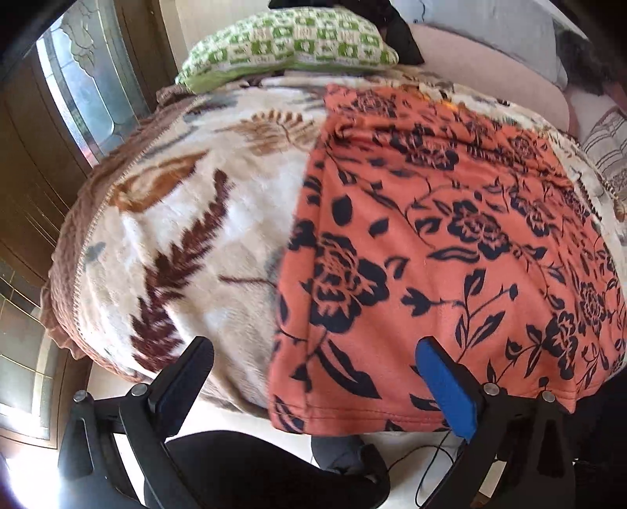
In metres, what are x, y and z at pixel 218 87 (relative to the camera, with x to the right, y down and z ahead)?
(-0.223, -0.432, 0.417)

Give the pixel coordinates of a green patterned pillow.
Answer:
[290, 47]

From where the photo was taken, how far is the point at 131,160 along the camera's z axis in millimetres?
287

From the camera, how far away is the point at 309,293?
14.8cm

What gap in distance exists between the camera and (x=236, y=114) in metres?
0.333

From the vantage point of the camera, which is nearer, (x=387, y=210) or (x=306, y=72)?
(x=387, y=210)

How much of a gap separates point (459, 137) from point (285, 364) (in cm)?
33.4

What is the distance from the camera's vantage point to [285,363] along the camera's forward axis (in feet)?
0.445

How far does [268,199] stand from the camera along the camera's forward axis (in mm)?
195

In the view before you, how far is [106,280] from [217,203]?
0.464 ft

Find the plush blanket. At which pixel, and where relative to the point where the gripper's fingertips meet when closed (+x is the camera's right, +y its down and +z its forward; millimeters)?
[196,235], offset (-98, -63, 56)

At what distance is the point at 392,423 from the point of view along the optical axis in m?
0.123

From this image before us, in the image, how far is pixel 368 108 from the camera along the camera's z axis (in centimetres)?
27.2

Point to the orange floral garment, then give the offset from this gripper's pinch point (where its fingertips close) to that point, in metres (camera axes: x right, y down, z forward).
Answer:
(451, 243), offset (0.107, -0.055, 0.032)

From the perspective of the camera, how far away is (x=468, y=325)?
135mm

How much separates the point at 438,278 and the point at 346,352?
0.264 feet

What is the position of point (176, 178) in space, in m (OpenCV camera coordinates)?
(-0.154, -0.103, 0.228)

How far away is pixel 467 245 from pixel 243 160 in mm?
228

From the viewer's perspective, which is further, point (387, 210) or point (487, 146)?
point (487, 146)

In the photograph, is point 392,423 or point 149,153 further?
point 149,153
